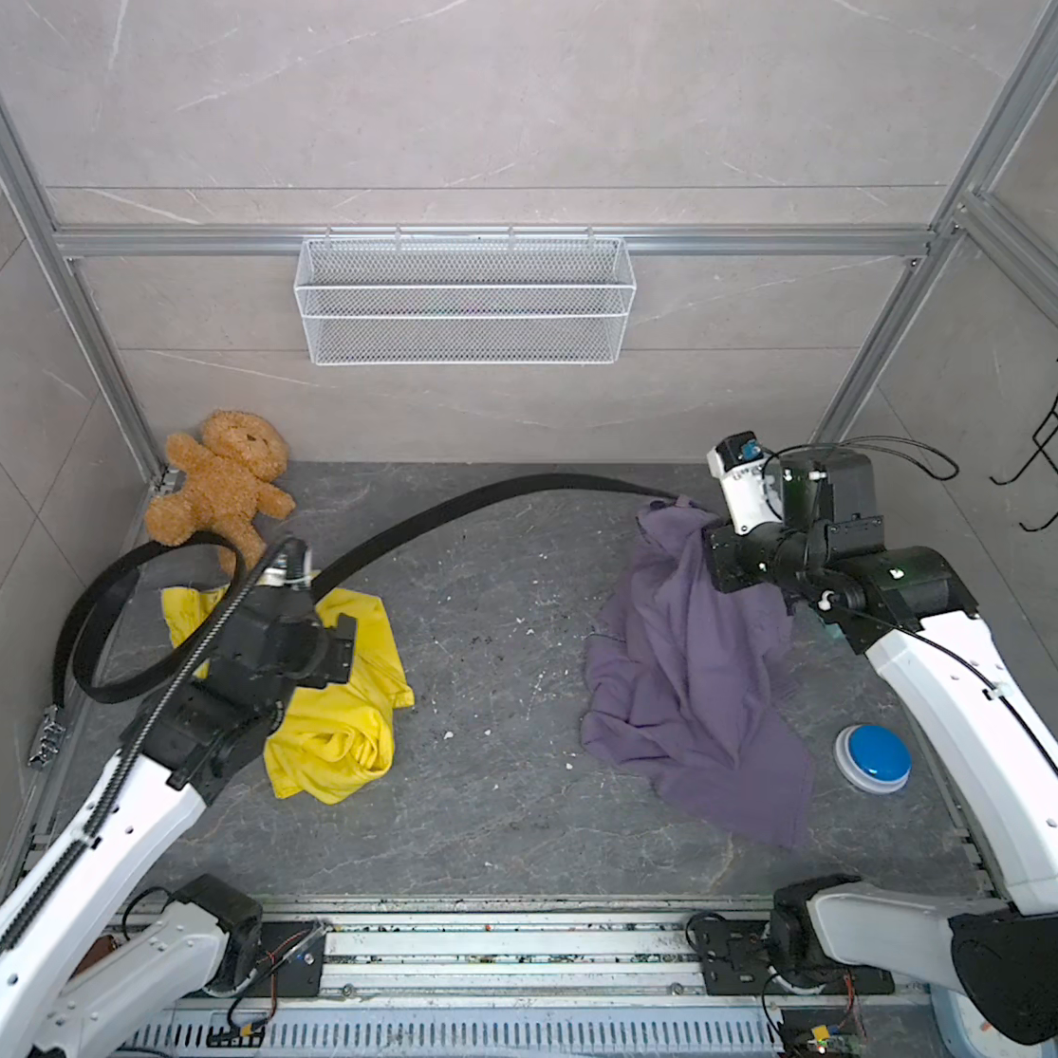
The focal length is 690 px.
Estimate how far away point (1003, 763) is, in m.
0.428
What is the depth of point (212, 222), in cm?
92.2
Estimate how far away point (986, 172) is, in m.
0.855
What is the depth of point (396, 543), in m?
0.980
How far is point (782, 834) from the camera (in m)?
0.836
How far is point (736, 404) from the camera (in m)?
1.175
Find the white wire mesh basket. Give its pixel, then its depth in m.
(343, 301), 0.910 m
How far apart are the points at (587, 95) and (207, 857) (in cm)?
100.5
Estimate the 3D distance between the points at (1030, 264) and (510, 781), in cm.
84.8
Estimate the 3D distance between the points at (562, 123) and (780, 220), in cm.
33.0
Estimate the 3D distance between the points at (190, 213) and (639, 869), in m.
1.000
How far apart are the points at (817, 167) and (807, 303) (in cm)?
20.3
